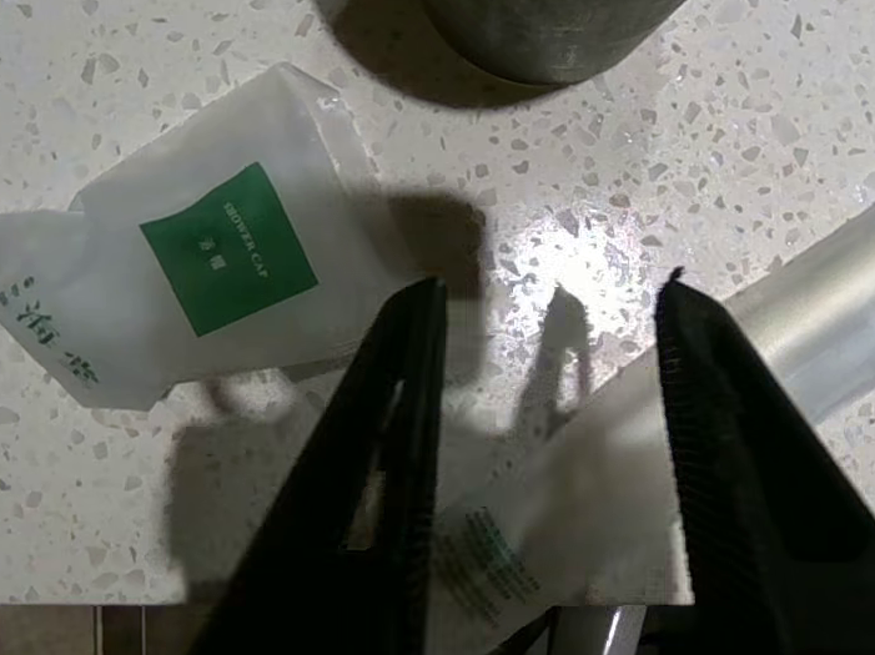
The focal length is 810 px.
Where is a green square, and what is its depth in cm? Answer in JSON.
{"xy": [227, 247], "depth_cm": 16.1}
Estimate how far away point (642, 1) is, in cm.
12.7
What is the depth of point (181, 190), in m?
0.166
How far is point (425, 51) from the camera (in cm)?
18.6
